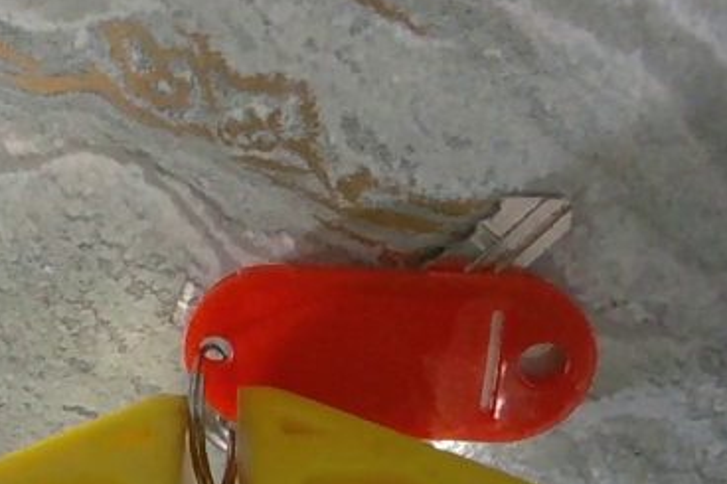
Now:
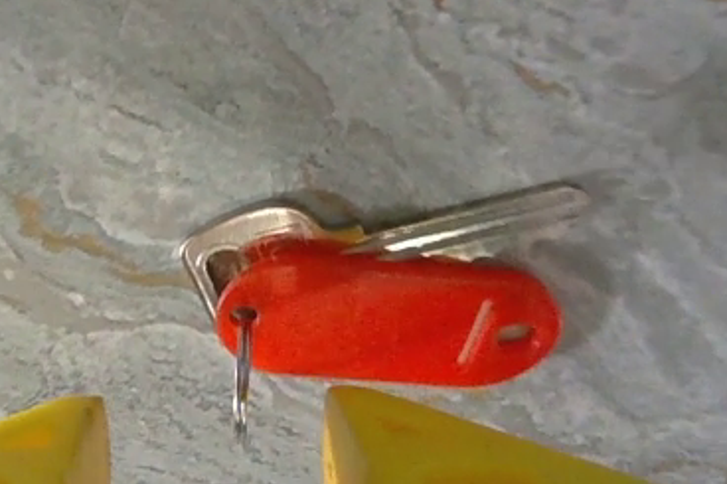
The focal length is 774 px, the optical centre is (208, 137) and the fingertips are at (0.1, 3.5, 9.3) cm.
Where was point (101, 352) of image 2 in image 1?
[5, 209]
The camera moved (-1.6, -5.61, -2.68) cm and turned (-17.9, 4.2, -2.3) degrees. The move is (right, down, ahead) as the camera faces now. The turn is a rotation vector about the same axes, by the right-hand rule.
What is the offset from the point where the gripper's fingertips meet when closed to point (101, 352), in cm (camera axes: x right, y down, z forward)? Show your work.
In image 1: (5, 209)
Lens distortion: small
With the camera's turn undone = (5, 209) rotated by (17.9, -4.2, 2.3) degrees = (-60, -47)
Disparity in y = -47 - 352 = -399 px
Pixels from centre = -47 - 137 = -184 px
Depth = (focal length * move down - pixels from centre * move ahead) / disparity = (774 * (-5.61) - (-184) * (-2.68)) / (-399) = (-4342.14 - 493.12) / (-399) = -4835.26 / (-399) = 12.1 cm
Right of the camera = (x - centre x) * depth / focal length = (101 - 208) * 12.1 / 774 = -1.7 cm
Down from the camera = (y - centre y) * depth / focal length = (352 - 137) * 12.1 / 774 = 3.4 cm
Offset = (right, down, depth) - fingertips = (-1.7, 3.4, 12.1) - (0.1, 3.5, 9.3) = (-1.8, -0.1, 2.8) cm
Would closing now pinch that exact spot? no
